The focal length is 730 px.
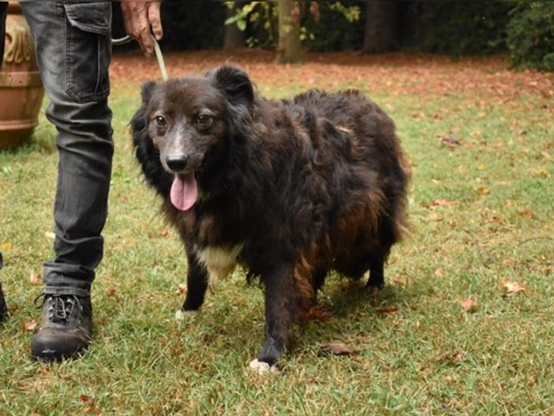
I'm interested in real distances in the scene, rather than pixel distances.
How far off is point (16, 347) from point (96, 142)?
0.95m

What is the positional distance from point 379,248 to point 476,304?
2.04 ft

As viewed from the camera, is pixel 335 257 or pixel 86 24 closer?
pixel 86 24

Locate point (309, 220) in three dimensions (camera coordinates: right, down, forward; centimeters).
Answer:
(15, 6, 337)

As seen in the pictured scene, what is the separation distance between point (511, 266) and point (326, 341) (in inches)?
63.5

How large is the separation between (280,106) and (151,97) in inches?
24.1

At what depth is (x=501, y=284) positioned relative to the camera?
411 centimetres

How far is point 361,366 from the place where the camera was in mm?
3117

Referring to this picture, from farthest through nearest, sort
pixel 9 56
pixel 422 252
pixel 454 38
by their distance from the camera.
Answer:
1. pixel 454 38
2. pixel 9 56
3. pixel 422 252

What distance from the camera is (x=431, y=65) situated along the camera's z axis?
62.9 feet

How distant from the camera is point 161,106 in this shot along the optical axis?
120 inches

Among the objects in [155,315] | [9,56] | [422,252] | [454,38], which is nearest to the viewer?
[155,315]

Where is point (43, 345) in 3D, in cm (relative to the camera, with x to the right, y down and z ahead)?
(-97, 57, 305)

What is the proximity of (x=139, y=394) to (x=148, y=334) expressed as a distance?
692 millimetres

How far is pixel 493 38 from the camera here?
68.1 ft

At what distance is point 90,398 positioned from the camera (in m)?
2.71

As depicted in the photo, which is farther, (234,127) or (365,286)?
(365,286)

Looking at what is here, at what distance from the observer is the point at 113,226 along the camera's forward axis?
556cm

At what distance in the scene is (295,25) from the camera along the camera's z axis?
18819 millimetres

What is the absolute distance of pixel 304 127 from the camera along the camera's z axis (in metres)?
3.48

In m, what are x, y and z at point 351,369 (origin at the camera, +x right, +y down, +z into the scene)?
(0.31, 0.68, 3.08)

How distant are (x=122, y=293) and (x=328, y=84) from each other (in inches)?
455
